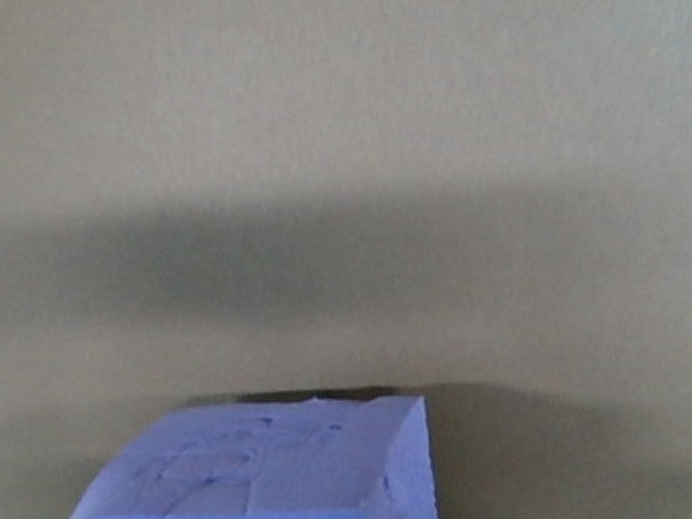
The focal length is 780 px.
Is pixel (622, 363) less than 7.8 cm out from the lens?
No
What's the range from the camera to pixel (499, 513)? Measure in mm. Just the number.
186
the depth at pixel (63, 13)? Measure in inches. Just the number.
7.8
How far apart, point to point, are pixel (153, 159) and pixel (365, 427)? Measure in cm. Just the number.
9.0
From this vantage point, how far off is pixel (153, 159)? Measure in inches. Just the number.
7.8
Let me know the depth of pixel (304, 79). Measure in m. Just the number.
0.183
